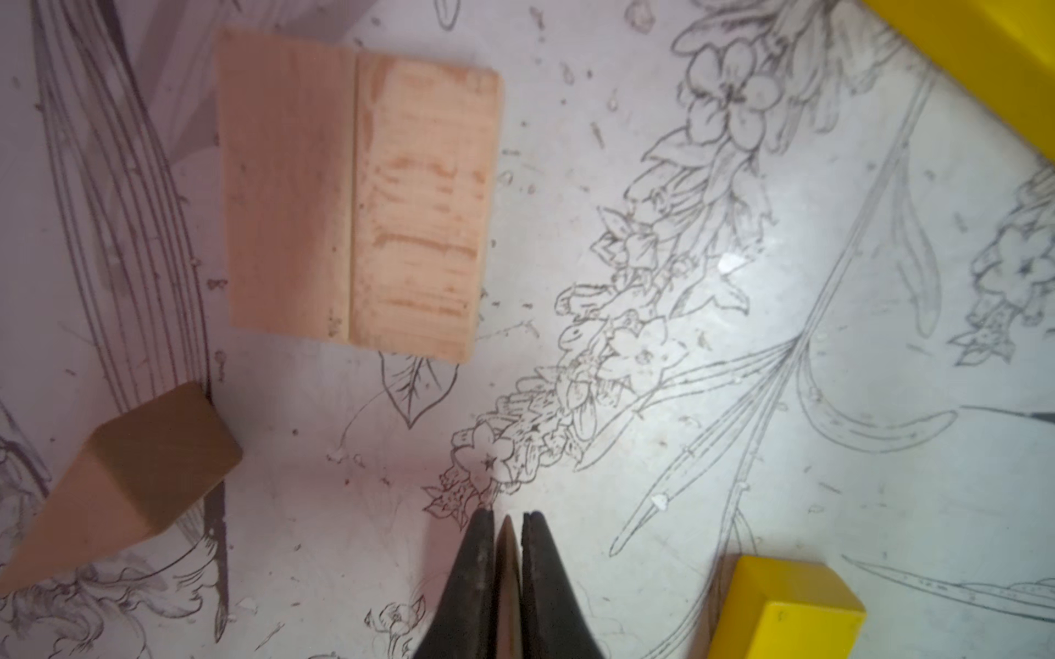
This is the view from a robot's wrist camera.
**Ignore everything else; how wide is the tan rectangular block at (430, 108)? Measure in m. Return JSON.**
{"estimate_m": 0.029}

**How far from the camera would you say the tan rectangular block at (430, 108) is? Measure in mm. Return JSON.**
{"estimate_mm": 75}

